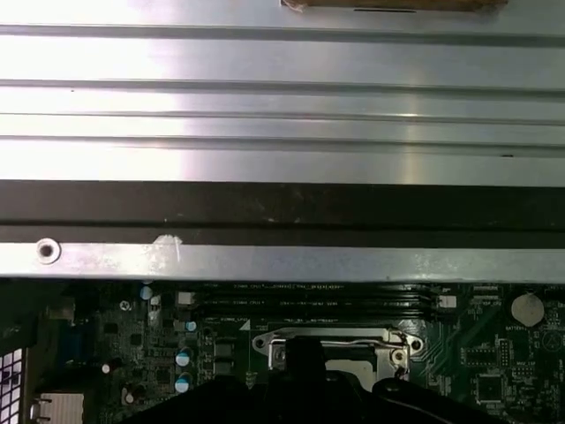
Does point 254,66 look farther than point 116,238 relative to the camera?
Yes

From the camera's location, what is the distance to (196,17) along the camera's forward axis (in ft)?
0.811

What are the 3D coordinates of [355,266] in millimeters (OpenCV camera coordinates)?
(14, 9, 65)

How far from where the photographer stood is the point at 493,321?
21.3 cm

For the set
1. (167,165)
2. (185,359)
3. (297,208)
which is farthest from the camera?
(167,165)

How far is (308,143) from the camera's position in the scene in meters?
0.246

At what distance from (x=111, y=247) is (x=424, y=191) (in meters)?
0.060

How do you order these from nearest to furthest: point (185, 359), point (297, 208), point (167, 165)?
point (297, 208) < point (185, 359) < point (167, 165)

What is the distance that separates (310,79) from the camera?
9.65 inches

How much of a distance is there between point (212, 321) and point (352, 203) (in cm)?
16.9

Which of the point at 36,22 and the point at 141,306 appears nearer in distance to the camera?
the point at 141,306

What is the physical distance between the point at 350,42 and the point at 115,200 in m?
0.232

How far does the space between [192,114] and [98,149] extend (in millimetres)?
70

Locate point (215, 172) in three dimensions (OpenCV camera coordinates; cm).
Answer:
(-4.5, -3.0, 24.3)

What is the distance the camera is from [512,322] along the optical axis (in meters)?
0.213

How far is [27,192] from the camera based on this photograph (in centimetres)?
6.5

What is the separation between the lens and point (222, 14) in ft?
0.812

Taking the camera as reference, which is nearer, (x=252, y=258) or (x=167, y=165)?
(x=252, y=258)

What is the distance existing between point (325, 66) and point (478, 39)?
0.112 meters

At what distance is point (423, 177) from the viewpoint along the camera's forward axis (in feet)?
0.799

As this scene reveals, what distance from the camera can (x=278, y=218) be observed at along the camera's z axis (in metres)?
0.065

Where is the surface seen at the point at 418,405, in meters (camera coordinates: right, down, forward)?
(0.040, 0.054, 0.099)
